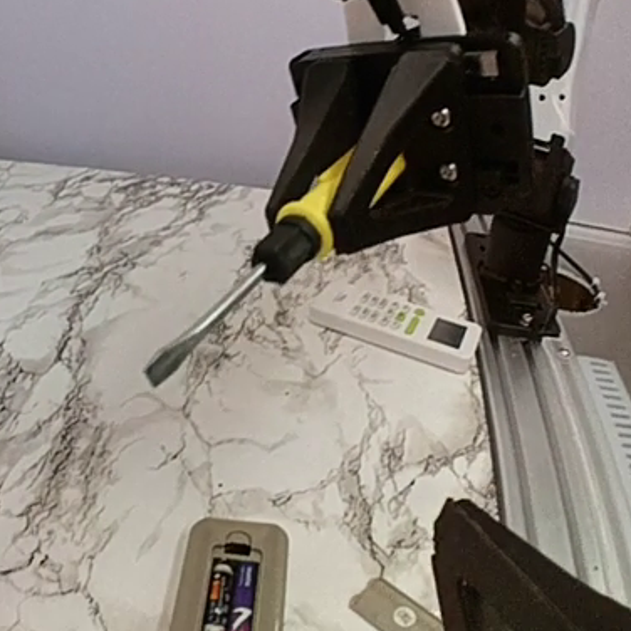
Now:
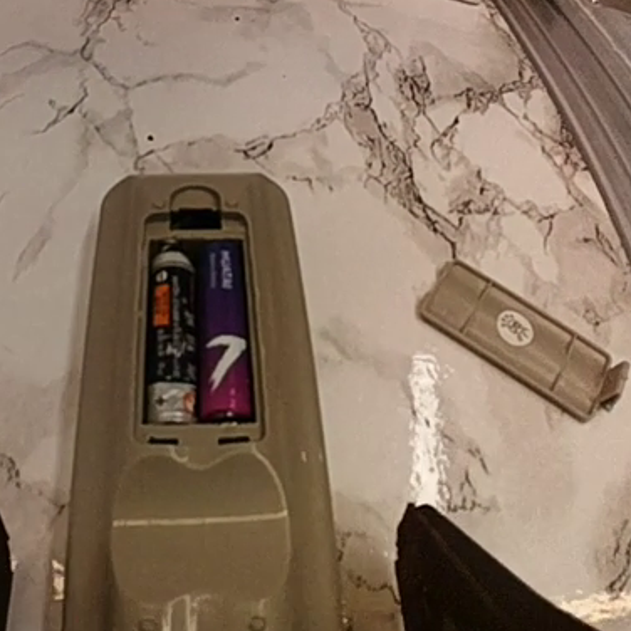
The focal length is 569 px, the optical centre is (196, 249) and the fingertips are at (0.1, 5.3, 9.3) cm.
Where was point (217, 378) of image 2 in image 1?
[235, 626]
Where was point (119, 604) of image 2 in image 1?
out of view
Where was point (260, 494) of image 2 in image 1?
out of view
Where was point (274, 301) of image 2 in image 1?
[269, 593]
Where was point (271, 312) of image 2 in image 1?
[265, 599]
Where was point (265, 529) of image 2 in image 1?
out of view
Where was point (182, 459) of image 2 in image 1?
out of view
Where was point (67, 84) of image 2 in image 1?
[173, 435]
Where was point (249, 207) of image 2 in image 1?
[265, 544]
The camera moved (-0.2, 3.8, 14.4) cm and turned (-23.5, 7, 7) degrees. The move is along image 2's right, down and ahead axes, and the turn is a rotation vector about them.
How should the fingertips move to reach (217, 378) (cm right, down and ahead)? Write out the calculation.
Same point in image 1: (235, 626)
Lens distortion: too large to triangulate
Depth by eye ≈ 10.7 cm
Right of the camera = (x - centre x) × depth / focal length = (217 - 196) × 10.7 / 569 = 0.4 cm
Down from the camera = (y - centre y) × depth / focal length = (378 - 249) × 10.7 / 569 = 2.4 cm
Offset = (right, down, depth) - fingertips = (0.4, 2.4, 10.7) - (0.1, 5.3, 9.3) = (0.3, -2.9, 1.4) cm
Would closing now pinch that exact spot? no
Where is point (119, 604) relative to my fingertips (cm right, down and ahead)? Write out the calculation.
Same point in image 1: out of view, so can't triangulate
Depth by eye ≈ 7.9 cm
Right of the camera ≈ -1.2 cm
Down from the camera ≈ 5.7 cm
Offset = (right, down, depth) - fingertips = (-1.2, 5.7, 7.9) - (0.1, 5.3, 9.3) = (-1.3, 0.4, -1.4) cm
Would closing now pinch that exact spot? yes
